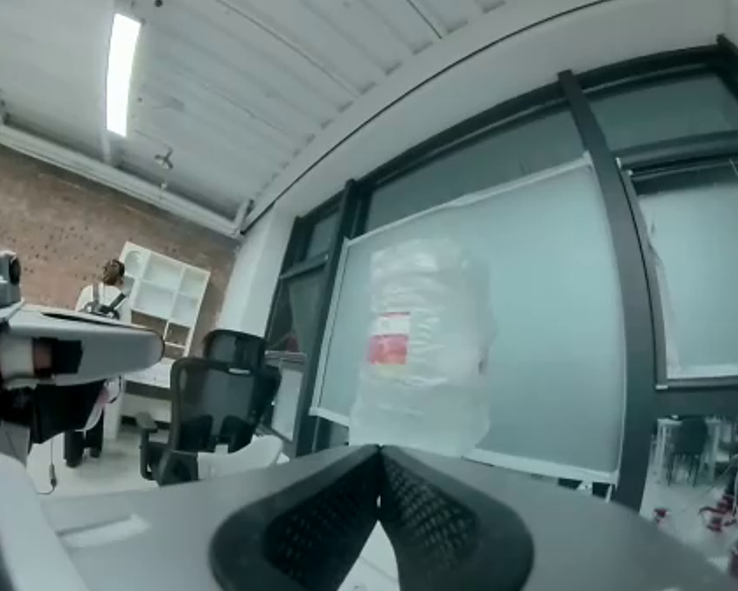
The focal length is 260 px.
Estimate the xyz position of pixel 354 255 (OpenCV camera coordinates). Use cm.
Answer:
(-9.9, -28.6, 186.5)

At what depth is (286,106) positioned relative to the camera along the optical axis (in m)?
1.782

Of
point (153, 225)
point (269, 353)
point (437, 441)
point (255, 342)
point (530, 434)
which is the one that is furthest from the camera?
point (153, 225)

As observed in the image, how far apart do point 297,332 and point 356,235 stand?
95.6 centimetres

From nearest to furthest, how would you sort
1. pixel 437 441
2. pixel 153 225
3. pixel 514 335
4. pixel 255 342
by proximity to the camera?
pixel 437 441
pixel 514 335
pixel 255 342
pixel 153 225

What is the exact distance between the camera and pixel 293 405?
79.46 inches

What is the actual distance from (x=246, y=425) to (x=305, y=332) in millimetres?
1051

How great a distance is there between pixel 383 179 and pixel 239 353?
1616 millimetres

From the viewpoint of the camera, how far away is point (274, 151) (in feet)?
7.439

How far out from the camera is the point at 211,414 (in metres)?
1.001

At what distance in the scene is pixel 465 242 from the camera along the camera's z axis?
121.3 centimetres

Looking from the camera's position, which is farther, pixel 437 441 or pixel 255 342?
pixel 255 342

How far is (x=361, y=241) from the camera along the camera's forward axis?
1.863m

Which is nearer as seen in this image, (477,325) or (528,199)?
(477,325)

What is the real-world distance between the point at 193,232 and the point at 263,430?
98.72 inches

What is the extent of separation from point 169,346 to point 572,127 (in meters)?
3.827

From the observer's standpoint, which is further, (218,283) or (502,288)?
(218,283)

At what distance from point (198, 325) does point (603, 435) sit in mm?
3562

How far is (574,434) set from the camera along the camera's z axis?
648 mm

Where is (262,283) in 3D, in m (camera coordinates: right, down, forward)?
(-1.022, -0.125, 2.451)

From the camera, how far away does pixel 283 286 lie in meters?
2.528

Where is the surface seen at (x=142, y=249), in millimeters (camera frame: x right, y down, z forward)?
(-2486, -540, 2431)

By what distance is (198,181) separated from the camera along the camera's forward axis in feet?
8.918
